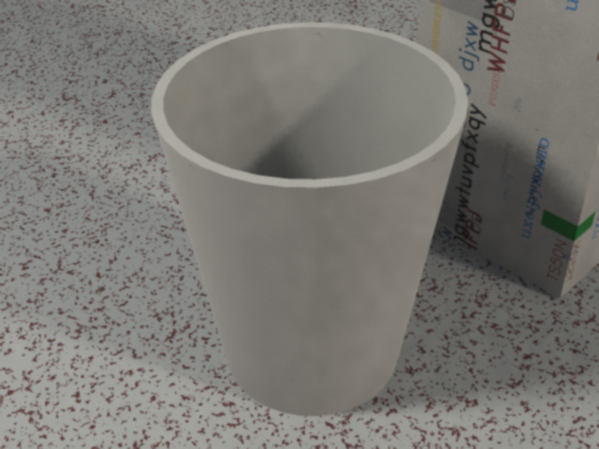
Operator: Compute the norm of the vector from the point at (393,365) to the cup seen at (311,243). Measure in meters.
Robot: 0.08
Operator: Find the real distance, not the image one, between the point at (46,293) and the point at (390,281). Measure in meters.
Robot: 0.14
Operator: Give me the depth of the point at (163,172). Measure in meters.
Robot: 0.36
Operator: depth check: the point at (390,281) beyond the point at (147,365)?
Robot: no
